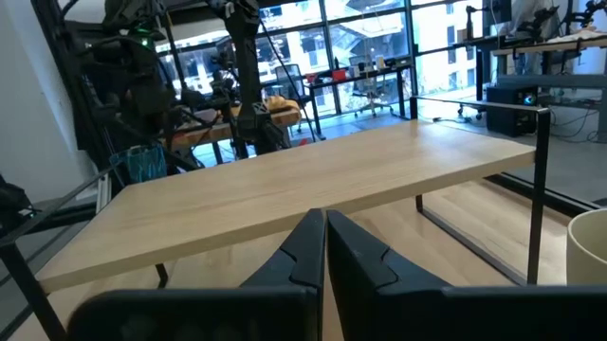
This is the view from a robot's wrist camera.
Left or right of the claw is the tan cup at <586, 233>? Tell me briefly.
With the gripper as reference, the tan cup at <586, 233> sits to the right.

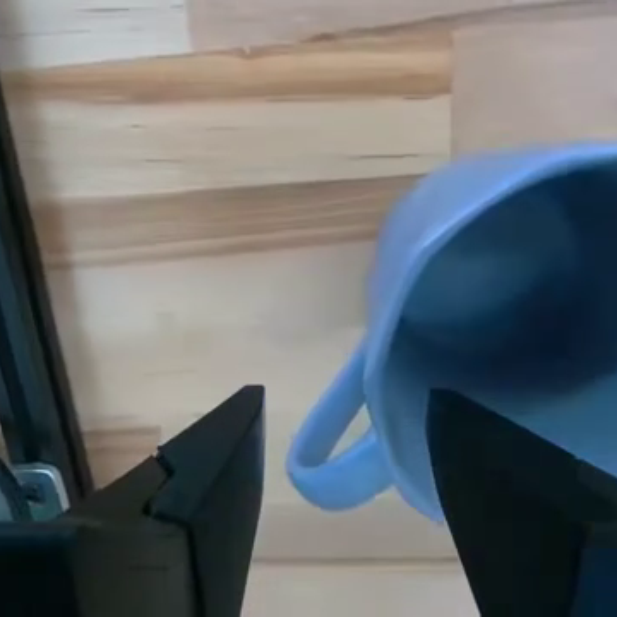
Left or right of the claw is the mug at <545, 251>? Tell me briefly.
With the gripper as reference, the mug at <545, 251> sits to the right.

